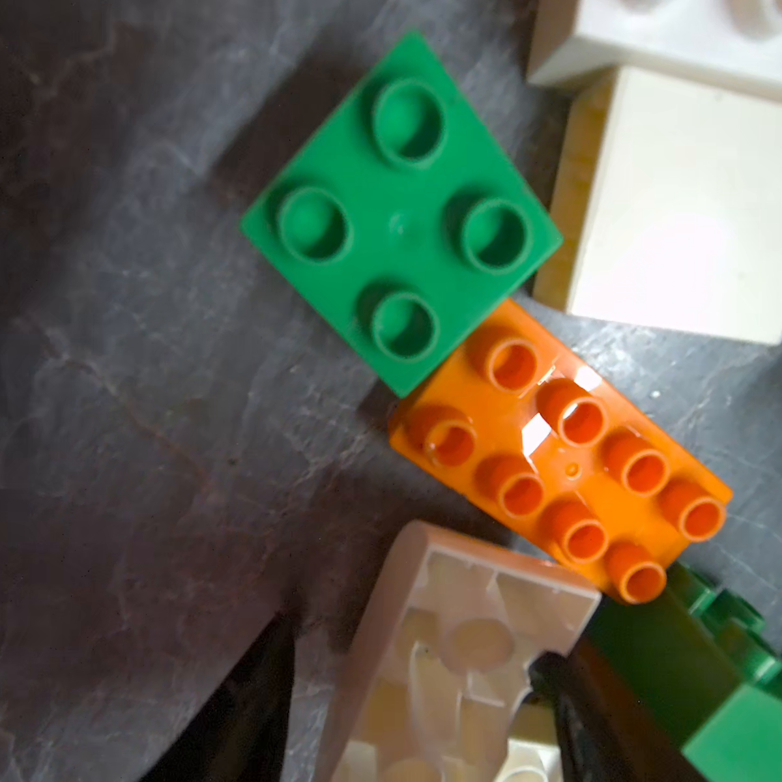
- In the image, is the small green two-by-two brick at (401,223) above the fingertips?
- yes
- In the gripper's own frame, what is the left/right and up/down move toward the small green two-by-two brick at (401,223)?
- left: 0.003 meters and up: 0.080 meters
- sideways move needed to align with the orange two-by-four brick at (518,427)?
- right: 0.018 meters
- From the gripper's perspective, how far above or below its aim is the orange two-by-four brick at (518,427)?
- up: 0.046 meters
